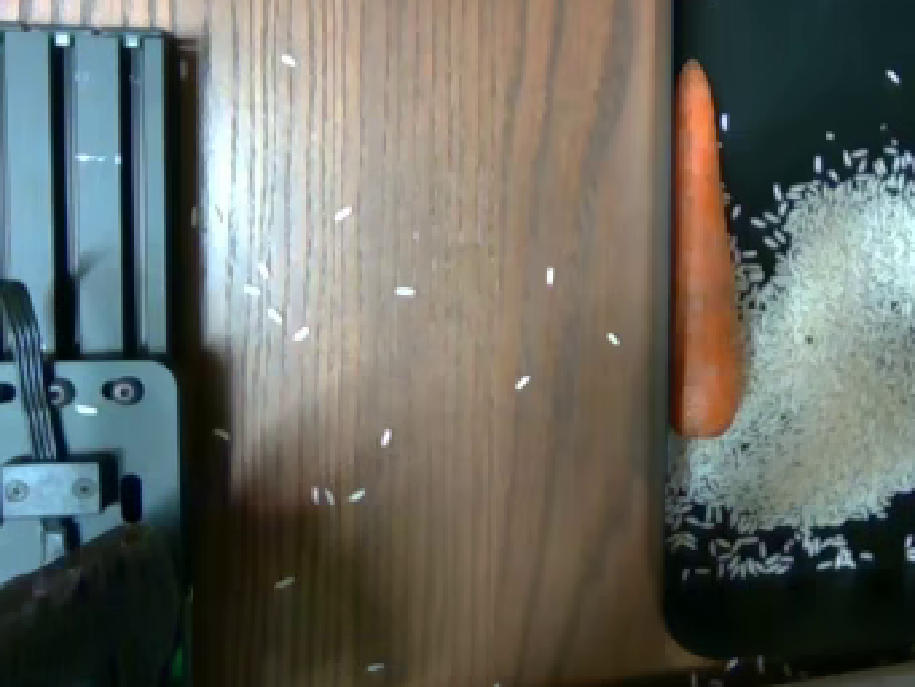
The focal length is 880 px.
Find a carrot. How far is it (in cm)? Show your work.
Pixel: (707, 323)
Endpoints: (706, 436), (710, 87)
Span in pixels = sqrt((710 - 706)**2 + (436 - 87)**2) = 349 px
Actual span ~ 12.6 cm
Distance = focal length * actual span / span in pixels = 880 * 12.6 / 349 = 31.8 cm
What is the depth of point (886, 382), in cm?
35.2
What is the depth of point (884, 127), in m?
0.343
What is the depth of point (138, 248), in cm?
27.6
